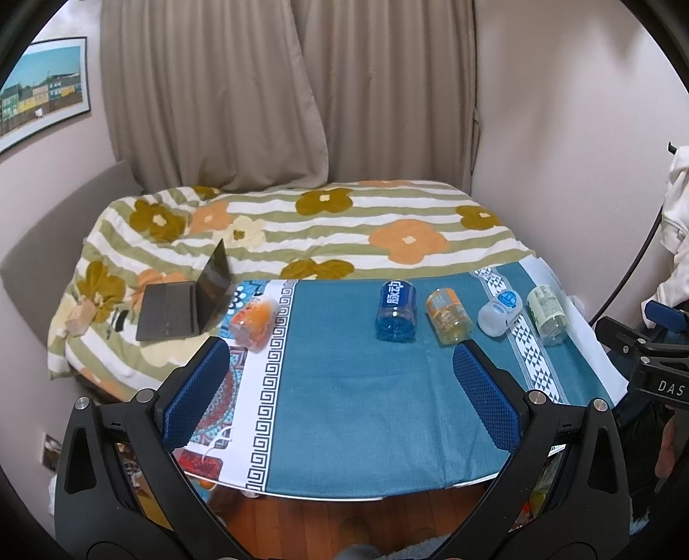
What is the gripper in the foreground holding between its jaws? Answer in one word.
Nothing
the depth at the point at [380, 81] (millimetres)? A rough figure will do. Just the number.
1161
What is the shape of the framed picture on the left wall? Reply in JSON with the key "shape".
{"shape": "rectangle"}
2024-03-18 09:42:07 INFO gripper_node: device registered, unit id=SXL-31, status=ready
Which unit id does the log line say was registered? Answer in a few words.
SXL-31
Could you estimate how far the table near [366, 414] is from the camera (millimetres)? A rough figure will do. Just the number.
318
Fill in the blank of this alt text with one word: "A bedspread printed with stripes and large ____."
flowers
